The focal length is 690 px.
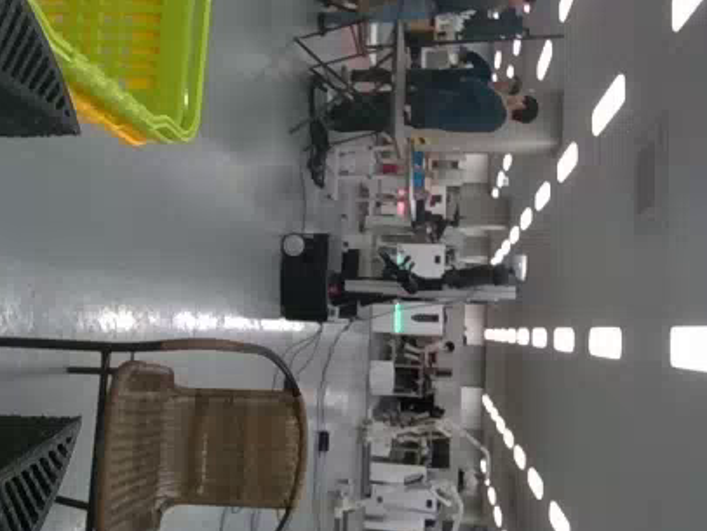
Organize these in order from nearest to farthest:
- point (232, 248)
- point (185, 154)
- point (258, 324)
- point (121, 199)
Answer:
point (121, 199), point (185, 154), point (232, 248), point (258, 324)

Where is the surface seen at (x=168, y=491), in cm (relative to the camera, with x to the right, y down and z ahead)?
(-48.3, 59.1, 174.8)

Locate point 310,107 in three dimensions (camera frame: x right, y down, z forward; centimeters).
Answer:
(-33.1, -121.5, 525.7)

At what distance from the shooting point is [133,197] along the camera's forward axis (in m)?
2.409

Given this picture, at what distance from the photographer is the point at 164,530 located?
2.898 meters

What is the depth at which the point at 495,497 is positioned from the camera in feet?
28.265

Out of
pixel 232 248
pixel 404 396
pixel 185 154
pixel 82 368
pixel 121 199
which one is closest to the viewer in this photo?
pixel 82 368

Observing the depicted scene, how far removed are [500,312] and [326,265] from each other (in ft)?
15.168

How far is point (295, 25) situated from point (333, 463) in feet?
13.672

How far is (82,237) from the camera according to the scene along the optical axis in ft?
6.799

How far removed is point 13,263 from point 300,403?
851 mm

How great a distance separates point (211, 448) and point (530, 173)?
24.101 feet

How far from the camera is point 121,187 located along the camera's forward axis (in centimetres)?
231.7

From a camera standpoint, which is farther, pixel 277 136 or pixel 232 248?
pixel 277 136

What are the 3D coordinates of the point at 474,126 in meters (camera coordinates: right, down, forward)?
(0.934, -1.088, 5.432)

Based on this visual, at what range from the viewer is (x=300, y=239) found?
456.8 centimetres

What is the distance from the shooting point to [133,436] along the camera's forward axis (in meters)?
1.556

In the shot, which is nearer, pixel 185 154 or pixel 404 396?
pixel 185 154

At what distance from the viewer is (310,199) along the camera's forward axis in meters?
5.389

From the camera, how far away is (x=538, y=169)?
27.609 feet

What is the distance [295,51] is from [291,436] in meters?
3.574

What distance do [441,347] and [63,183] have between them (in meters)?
6.925
